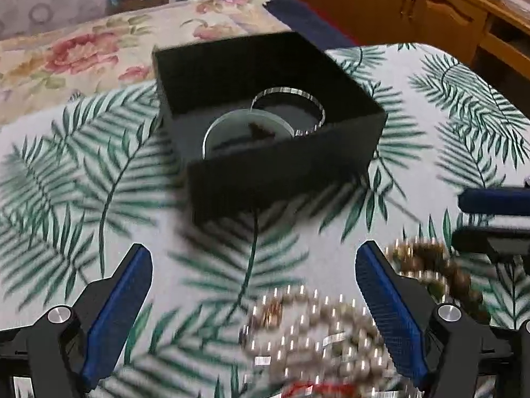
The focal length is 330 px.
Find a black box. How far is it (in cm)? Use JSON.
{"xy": [203, 80], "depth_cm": 26.4}
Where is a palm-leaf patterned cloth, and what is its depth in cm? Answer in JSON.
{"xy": [27, 211], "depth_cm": 19.5}
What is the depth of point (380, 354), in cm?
13.1
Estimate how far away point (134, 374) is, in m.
0.132
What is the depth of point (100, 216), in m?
0.198
